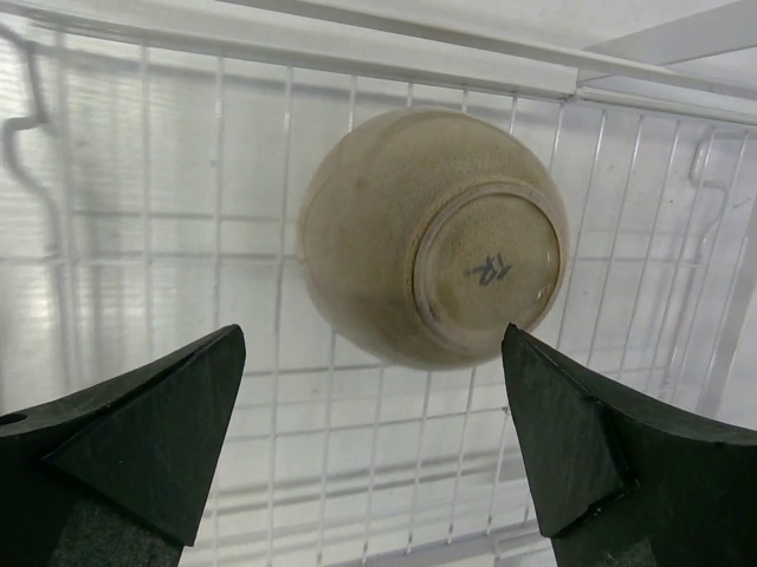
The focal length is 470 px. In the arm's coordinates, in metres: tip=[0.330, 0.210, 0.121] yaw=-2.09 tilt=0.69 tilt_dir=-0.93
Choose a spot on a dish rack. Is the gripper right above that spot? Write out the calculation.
Dish rack: pixel (163, 147)
Going straight down, the gripper lands at: (354, 317)
Offset right in the picture ≈ -0.068 m
Offset up in the picture ≈ 0.063 m
Picture right, in the arm's axes = (cos(yaw), sin(yaw)) = (cos(-2.09), sin(-2.09)) = (-0.496, -0.868)
Picture up, in the arm's axes = (-sin(yaw), cos(yaw)) = (0.868, -0.496)
Move = offset right · picture right + offset up · picture up = -0.068 · (-0.496, -0.868) + 0.063 · (0.868, -0.496) = (0.088, 0.028) m
Goal = tip + move = (0.330, 0.210) + (0.088, 0.028) = (0.418, 0.238) m
Length of the move = √(0.088² + 0.028²) = 0.092 m
Lined up (within 0.02 m)? 0.092 ≥ 0.02, so no
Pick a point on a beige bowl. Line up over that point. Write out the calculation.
Beige bowl: pixel (434, 223)
Going straight down, the gripper lands at: (354, 317)
Offset right in the picture ≈ 0.024 m
Offset up in the picture ≈ 0.035 m
Picture right, in the arm's axes = (cos(yaw), sin(yaw)) = (cos(-2.09), sin(-2.09)) = (-0.496, -0.868)
Picture up, in the arm's axes = (-sin(yaw), cos(yaw)) = (0.868, -0.496)
Move = offset right · picture right + offset up · picture up = 0.024 · (-0.496, -0.868) + 0.035 · (0.868, -0.496) = (0.018, -0.038) m
Goal = tip + move = (0.330, 0.210) + (0.018, -0.038) = (0.348, 0.172) m
Length of the move = √(0.018² + (-0.038)²) = 0.042 m
Lined up before moving (within 0.02 m)? 0.042 ≥ 0.02, so no
